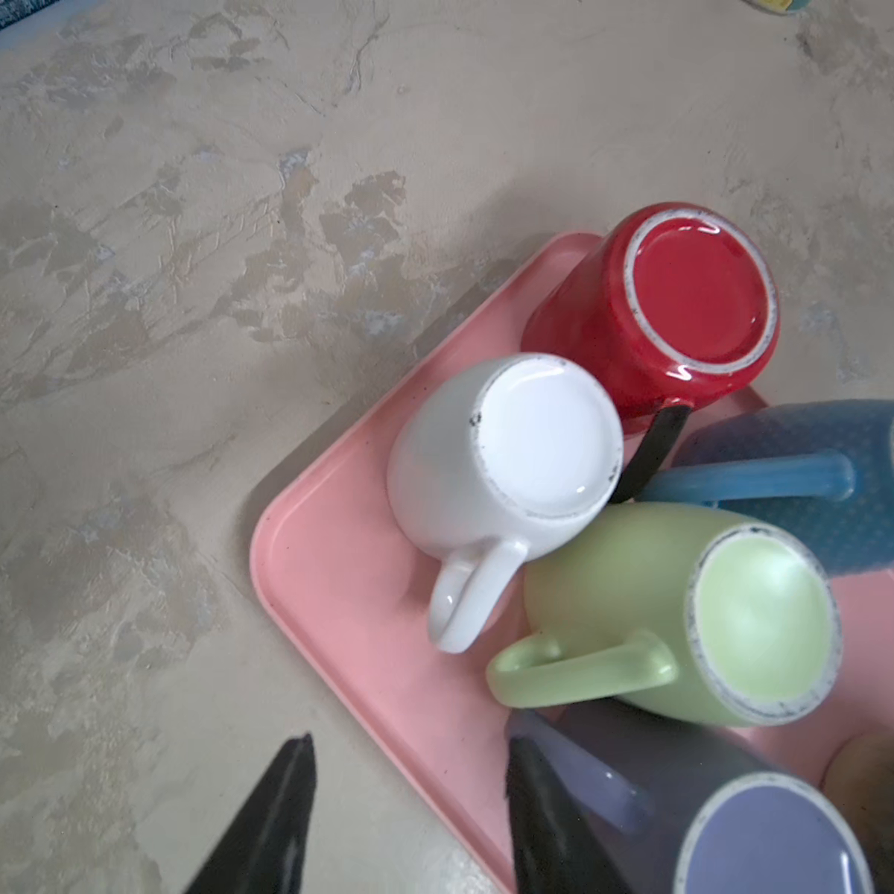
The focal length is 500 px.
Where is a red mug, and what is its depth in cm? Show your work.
Pixel: (660, 314)
Endpoints: (578, 264), (712, 402)
Apparent span = sqrt((712 - 578)**2 + (402 - 264)**2) = 192 px
Real span ~ 7.8 cm
Distance = focal length * real span / apparent span = 500 * 7.8 / 192 = 20.3 cm
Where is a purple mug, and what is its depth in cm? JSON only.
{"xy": [710, 824], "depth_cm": 16.1}
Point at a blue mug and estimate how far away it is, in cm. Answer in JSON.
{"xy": [879, 479], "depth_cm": 18.4}
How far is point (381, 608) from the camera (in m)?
0.241
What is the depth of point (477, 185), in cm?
30.3
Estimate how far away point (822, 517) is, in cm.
20.1
